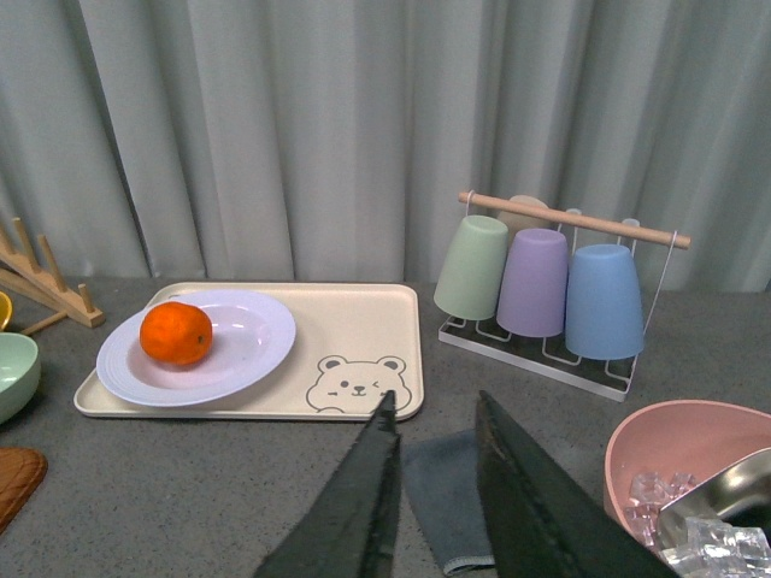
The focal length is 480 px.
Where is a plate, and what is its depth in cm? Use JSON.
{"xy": [242, 349], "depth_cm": 60.7}
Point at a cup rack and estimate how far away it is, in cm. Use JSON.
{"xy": [576, 219], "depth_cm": 53.8}
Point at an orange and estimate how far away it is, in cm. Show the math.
Location: (176, 334)
Edges: (141, 326), (211, 340)
Apparent span = sqrt((211 - 141)^2 + (340 - 326)^2) = 71 px
Real span ≈ 7.8 cm
Distance from the camera = focal length * real span / apparent span = 480 * 7.8 / 71 = 52.7 cm
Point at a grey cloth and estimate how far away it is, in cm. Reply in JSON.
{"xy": [440, 494], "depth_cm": 41.8}
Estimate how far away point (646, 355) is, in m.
0.603
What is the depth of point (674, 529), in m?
0.360
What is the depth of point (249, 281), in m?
0.757
